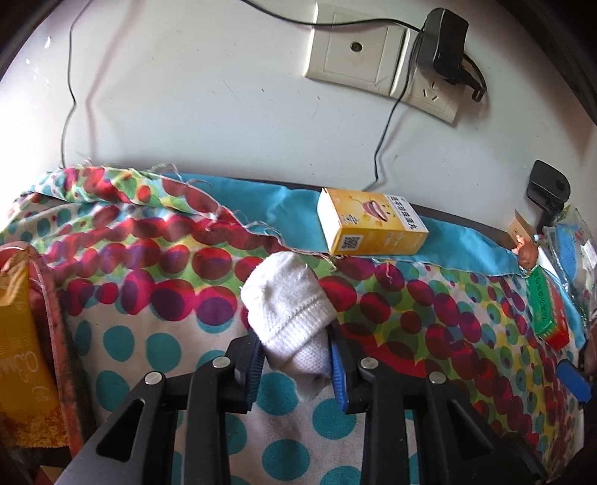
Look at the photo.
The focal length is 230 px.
Question: What's the z-distance of the spot at column 380, row 125 from the camera?
Answer: Around 20 cm.

Question: Measure the spot at column 380, row 125 to the spot at column 286, row 244, straight line.
Answer: 16 cm or so.

Question: How far away from the viewer does the spot at column 286, row 244 sit?
Answer: 17 cm.

